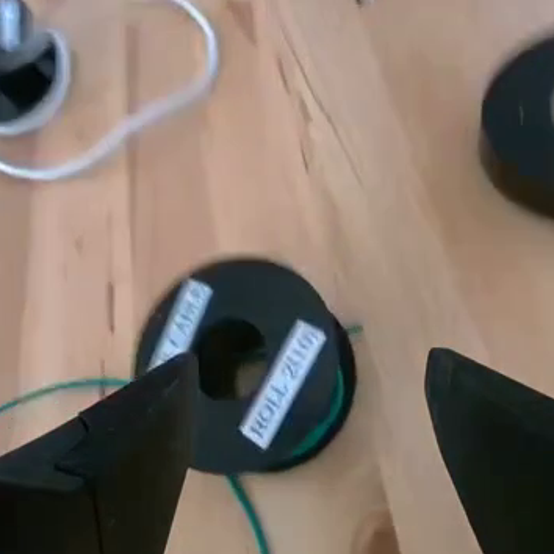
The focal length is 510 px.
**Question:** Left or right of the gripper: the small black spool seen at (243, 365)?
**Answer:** Left

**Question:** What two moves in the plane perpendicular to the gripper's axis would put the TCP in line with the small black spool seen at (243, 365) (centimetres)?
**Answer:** 2 cm to the left / 3 cm down

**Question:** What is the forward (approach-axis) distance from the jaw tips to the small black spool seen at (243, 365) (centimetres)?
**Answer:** About 5 cm

